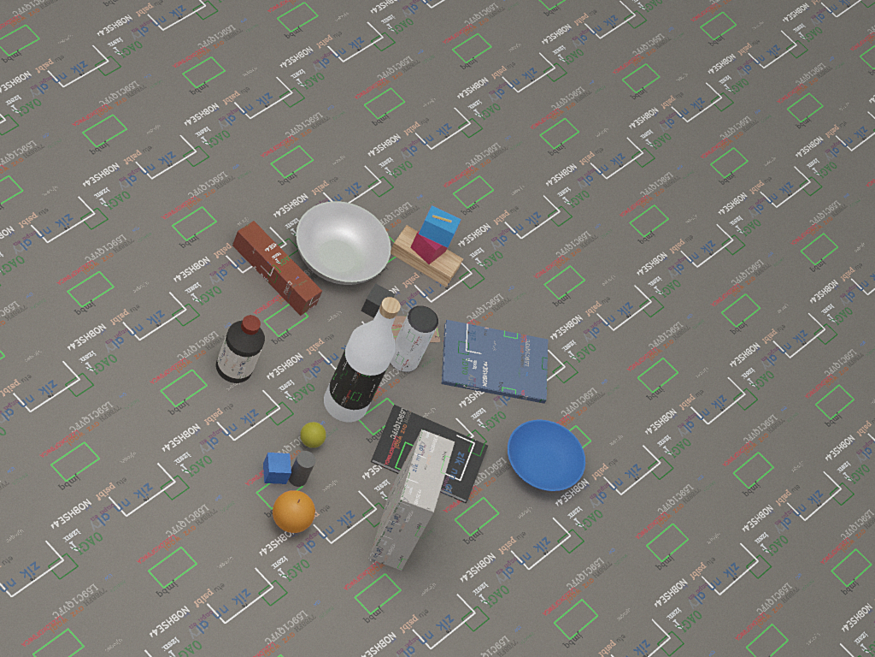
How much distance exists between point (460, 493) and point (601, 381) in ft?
1.224

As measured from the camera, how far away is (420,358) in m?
4.374

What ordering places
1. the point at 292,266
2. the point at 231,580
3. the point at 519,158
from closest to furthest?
1. the point at 231,580
2. the point at 292,266
3. the point at 519,158

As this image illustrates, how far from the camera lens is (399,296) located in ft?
14.697

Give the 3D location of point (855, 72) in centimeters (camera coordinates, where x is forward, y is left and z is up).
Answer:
(507.1, -82.0, 50.1)

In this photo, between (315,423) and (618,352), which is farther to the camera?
(618,352)

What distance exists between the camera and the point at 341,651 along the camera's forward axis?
4076 mm

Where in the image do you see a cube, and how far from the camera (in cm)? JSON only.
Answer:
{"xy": [375, 299], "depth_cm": 441.4}

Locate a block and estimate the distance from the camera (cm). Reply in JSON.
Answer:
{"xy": [277, 468], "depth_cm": 418.3}

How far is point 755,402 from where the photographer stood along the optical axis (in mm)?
4564

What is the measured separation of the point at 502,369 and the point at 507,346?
0.050m

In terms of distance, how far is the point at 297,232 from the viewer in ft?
14.546

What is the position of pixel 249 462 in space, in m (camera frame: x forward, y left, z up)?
(4.218, 0.306, -0.218)

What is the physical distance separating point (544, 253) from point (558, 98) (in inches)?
14.23

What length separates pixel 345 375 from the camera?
4.216 metres

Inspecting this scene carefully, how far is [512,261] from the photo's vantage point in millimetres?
4588

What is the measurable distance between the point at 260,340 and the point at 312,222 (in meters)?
0.338

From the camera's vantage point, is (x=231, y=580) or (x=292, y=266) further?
(x=292, y=266)

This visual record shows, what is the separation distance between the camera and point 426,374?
14.458 ft
